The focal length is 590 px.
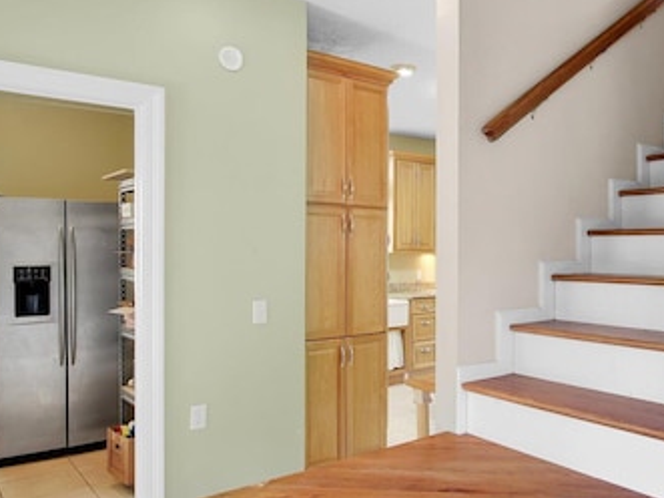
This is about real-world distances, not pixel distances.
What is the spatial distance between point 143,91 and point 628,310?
2.36m

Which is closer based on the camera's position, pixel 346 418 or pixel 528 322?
pixel 528 322

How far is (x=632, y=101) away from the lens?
2630 mm

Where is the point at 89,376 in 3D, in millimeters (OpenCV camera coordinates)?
(-1718, 942, 4792)

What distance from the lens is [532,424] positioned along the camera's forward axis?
1.80 m

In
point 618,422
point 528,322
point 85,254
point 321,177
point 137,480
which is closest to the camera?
point 618,422

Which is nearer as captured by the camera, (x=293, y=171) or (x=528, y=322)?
(x=528, y=322)

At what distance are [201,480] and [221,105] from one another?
189cm

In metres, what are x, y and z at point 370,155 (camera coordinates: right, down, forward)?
(0.27, -0.60, 3.81)

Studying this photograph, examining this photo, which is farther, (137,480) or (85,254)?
(85,254)

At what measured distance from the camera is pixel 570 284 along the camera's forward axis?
2.21 metres

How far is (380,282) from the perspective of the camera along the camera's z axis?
3837mm

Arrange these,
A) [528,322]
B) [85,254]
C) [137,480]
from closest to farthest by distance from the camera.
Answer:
[528,322]
[137,480]
[85,254]

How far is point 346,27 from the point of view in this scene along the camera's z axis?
12.2ft

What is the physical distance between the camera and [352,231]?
3734 mm

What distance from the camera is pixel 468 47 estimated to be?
6.74 ft

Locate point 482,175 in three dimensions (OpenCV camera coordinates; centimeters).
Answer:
(55, -27, 208)

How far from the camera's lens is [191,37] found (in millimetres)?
3113

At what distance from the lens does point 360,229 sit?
12.3 ft

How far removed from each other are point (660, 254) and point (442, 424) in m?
1.09

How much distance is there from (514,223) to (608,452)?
93cm

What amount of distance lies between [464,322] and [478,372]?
201mm

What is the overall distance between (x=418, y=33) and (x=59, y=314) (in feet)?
10.5
